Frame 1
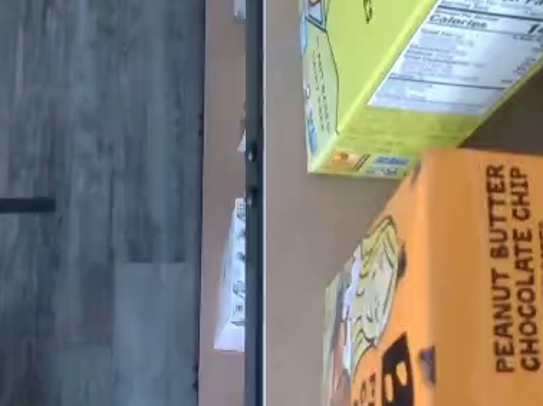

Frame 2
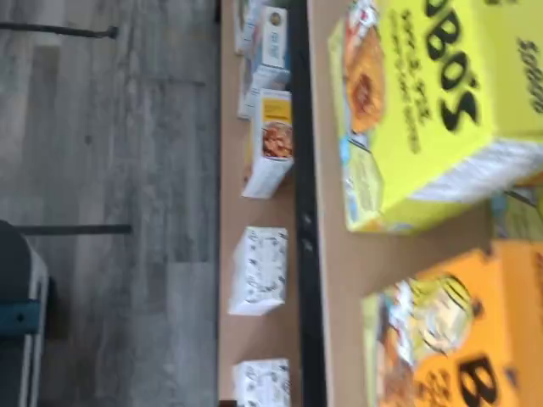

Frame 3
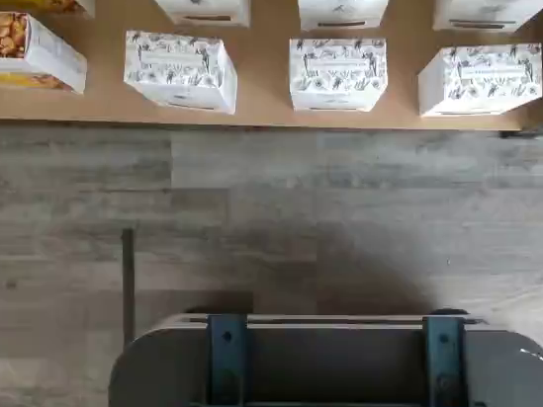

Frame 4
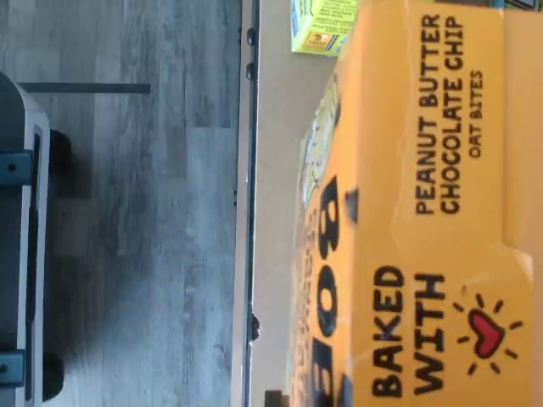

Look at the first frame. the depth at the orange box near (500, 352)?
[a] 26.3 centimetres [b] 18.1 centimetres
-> [b] 18.1 centimetres
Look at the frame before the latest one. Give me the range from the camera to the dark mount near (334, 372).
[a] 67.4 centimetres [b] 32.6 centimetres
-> [a] 67.4 centimetres
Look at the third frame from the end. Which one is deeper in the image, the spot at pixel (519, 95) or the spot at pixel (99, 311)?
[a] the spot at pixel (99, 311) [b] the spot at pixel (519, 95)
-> [a] the spot at pixel (99, 311)
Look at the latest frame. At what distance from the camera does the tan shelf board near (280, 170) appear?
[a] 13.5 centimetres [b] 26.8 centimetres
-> [b] 26.8 centimetres
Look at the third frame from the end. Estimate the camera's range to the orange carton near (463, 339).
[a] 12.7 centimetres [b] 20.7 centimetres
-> [b] 20.7 centimetres
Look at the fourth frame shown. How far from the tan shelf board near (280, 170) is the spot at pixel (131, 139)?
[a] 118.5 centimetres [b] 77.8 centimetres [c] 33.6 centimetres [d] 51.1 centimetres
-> [b] 77.8 centimetres
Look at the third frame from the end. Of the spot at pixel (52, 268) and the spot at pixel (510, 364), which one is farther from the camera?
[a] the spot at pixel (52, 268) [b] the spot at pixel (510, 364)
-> [a] the spot at pixel (52, 268)
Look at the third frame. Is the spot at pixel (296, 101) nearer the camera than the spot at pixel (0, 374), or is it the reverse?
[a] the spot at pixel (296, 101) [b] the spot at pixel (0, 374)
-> [a] the spot at pixel (296, 101)
